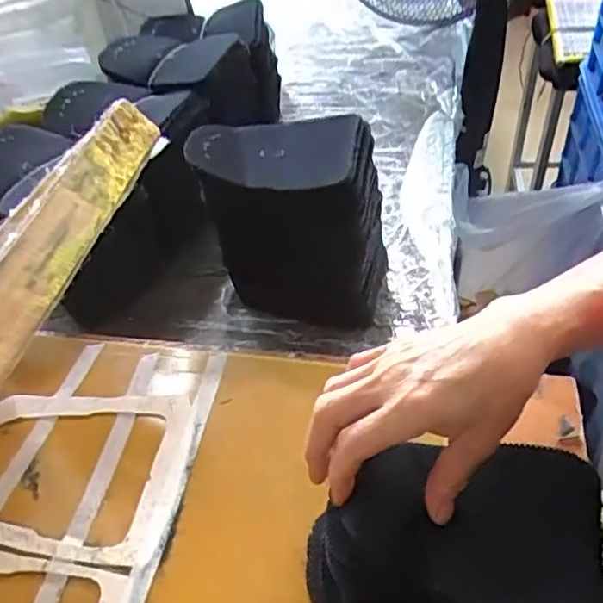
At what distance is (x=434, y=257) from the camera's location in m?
0.632

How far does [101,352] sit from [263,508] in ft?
0.661

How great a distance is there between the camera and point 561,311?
35.1cm

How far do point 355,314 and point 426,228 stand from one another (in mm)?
147

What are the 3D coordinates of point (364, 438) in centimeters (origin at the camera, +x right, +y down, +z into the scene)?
(3.4, 7.4, 33.6)

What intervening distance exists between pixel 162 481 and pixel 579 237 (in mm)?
816

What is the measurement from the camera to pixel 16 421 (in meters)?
0.484

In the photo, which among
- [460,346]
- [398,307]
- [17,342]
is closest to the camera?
[17,342]

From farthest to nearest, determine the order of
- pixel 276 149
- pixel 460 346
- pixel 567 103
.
pixel 567 103, pixel 276 149, pixel 460 346

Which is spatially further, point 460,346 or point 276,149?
point 276,149

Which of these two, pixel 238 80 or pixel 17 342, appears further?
pixel 238 80

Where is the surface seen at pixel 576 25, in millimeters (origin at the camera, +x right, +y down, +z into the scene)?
(583, -585, 1318)

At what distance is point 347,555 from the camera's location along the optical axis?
1.111 ft

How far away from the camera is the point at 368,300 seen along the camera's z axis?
575mm

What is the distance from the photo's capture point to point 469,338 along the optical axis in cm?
34.8

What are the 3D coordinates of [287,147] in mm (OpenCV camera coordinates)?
(-12, -129, 522)

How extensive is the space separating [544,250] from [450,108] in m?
0.373

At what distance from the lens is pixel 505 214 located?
1008mm

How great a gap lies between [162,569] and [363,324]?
0.916 ft

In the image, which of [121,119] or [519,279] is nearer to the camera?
[121,119]

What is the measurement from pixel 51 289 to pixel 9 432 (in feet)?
0.805

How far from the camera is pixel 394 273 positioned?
24.56 inches

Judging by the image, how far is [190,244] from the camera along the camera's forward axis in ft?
2.146
